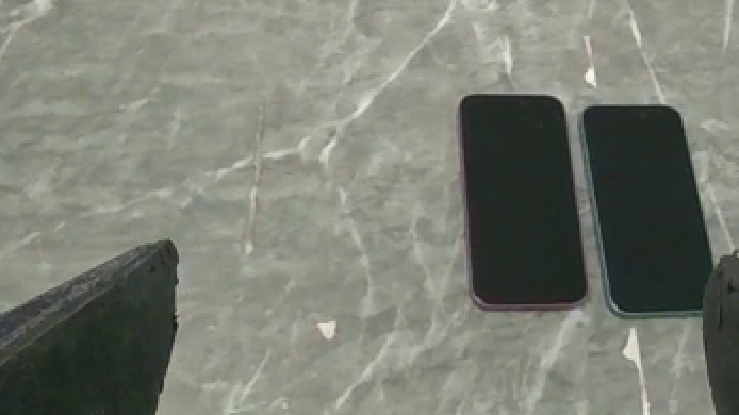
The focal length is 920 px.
is the phone located at 527,252 thinner than 4 centimetres across
Yes or no?
Answer:
No.
Could you estimate how far the phone located at 527,252 is from the camera? A rough figure will do. Spell it out.
Answer:
Fifty-six centimetres.
